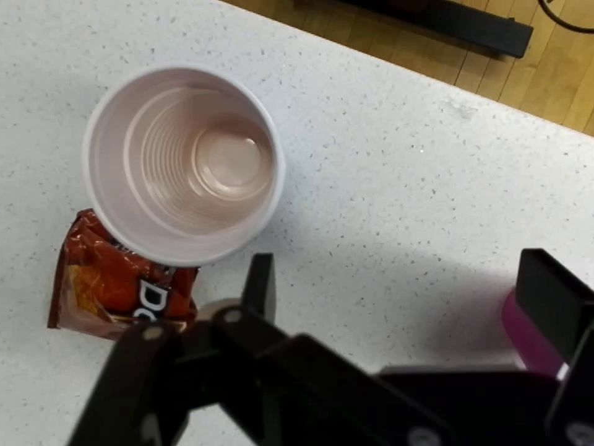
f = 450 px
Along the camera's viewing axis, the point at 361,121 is 33.2 centimeters out.
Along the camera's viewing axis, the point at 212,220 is 28.7 centimeters out.
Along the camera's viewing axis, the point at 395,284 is 34.9 centimeters out.
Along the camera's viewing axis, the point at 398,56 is 110.2 centimeters out.
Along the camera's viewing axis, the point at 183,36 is 32.8 centimeters out.
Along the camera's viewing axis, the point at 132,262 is 28.4 centimeters out.
